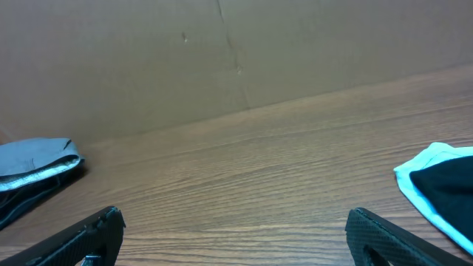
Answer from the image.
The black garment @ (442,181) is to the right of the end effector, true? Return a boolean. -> true
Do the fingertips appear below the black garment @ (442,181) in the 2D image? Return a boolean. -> True.
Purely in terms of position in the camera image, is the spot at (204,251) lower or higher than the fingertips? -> The spot at (204,251) is lower in the camera image.
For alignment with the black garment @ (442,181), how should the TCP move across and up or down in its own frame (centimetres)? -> Shift 23.0 cm to the right and 8.8 cm down.
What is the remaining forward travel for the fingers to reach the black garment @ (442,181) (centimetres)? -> Around 14.7 cm to go.
